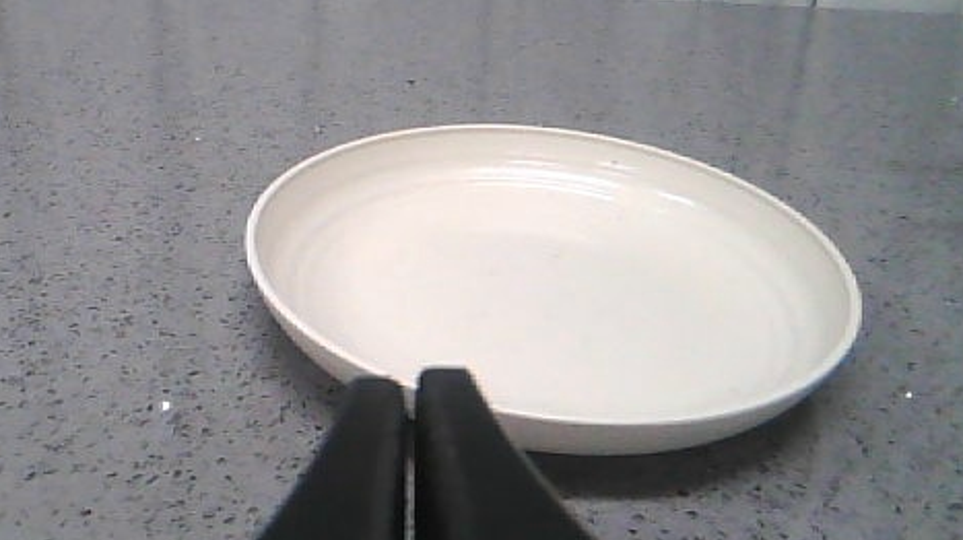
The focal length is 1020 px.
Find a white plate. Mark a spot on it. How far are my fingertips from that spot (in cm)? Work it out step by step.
Where the fingertips would meet: pixel (409, 434), depth ≈ 12.0 cm
White plate: pixel (636, 304), depth ≈ 34.3 cm
Forward = object depth - fingertip depth = 34.3 - 12.0 = 22.3 cm
Right of the fingertips ≈ 7.7 cm
Down from the fingertips ≈ 1.2 cm
Straight-line distance = √(forward² + right² + down²) = √(22.3² + 7.7² + 1.2²) = 23.6 cm
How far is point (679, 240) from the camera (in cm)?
38.0
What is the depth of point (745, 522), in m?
0.262
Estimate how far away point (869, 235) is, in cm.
41.8
